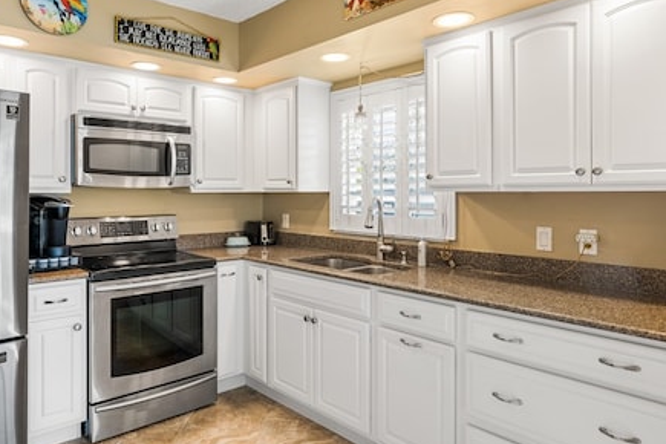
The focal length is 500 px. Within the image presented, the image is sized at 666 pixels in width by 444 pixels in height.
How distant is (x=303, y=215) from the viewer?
3.91 meters

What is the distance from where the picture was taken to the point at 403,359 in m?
2.40

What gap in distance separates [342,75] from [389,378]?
2038 millimetres

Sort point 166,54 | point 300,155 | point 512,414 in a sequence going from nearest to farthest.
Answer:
point 512,414 < point 166,54 < point 300,155

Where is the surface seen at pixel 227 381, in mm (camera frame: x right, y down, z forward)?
(-724, 1084, 3387)

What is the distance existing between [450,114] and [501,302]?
3.18ft

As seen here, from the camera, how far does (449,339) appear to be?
7.24 feet

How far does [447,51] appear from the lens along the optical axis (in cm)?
250

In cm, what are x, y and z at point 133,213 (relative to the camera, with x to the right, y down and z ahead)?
(-141, -6, 344)

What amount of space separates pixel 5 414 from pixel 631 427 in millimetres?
2500

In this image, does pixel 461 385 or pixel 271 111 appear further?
pixel 271 111

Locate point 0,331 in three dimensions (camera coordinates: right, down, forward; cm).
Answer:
(-148, 49, 214)

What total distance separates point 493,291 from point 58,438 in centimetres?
237

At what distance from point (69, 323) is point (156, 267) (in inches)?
21.2

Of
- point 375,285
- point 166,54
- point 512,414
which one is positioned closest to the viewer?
point 512,414

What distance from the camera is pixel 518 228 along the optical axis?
8.75ft

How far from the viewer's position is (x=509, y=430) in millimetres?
2036

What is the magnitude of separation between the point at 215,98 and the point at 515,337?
2562 mm

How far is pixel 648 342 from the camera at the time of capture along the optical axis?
1687 millimetres

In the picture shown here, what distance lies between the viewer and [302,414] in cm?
305

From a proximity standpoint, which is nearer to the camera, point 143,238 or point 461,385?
point 461,385

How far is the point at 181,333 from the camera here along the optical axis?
9.86 feet

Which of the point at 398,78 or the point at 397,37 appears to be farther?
the point at 398,78
